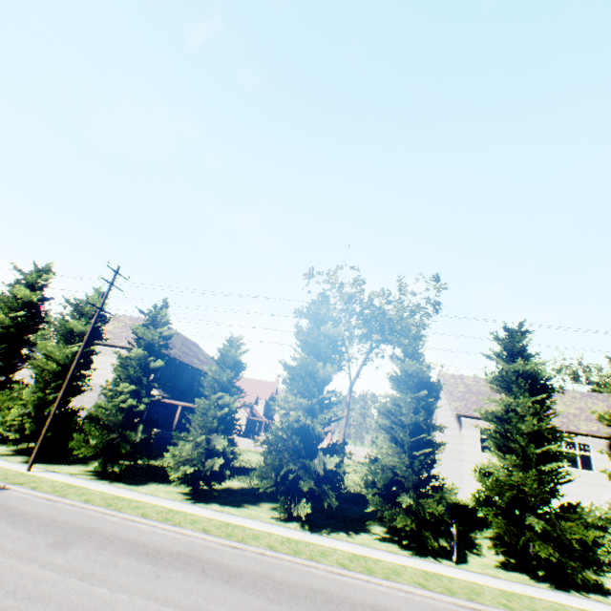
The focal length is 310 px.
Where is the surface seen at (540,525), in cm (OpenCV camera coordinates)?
(1013, 948, 1316)

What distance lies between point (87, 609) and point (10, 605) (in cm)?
145

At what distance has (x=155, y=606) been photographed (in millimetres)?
7055

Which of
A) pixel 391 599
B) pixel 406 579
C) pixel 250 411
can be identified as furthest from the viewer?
pixel 250 411

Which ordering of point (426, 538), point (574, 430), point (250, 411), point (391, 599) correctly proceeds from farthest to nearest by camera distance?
1. point (250, 411)
2. point (574, 430)
3. point (426, 538)
4. point (391, 599)

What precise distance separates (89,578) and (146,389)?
13.0 meters

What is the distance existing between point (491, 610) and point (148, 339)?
65.4 feet

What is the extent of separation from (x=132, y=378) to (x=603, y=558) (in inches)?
1056

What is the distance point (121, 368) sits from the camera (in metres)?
18.9

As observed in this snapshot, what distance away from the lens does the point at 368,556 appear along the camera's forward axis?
39.9 feet

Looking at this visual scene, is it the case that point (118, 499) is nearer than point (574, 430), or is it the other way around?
point (118, 499)

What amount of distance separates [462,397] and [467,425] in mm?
2973

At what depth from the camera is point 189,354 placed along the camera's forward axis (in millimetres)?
34250

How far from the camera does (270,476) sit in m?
16.1

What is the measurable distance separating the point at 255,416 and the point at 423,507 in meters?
44.6

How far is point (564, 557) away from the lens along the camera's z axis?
12523 mm

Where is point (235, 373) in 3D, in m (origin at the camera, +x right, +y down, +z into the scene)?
(-4.28, 4.16, 18.62)

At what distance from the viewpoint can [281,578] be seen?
9.42 metres

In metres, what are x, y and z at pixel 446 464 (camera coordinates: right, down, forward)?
(12.66, 14.29, 27.47)

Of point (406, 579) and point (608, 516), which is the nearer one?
point (406, 579)

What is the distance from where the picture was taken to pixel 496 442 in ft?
50.1

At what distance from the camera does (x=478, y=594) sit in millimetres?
10477

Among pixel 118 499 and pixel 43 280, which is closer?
pixel 118 499
